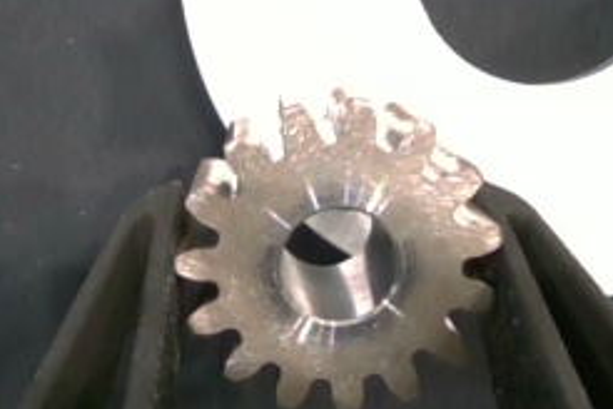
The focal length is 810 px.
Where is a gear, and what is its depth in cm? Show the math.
Position in the image: (337, 270)
Endpoints: (318, 380), (362, 101)
Size in the image = √((362 − 318)² + (380 − 101)²) = 282 px
True size ≈ 3.7 cm
Distance from the camera = focal length × true size / size in the image = 810 × 3.7 / 282 = 10.6 cm
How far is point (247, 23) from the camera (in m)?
0.153
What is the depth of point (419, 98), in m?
0.154
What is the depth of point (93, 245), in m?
0.171
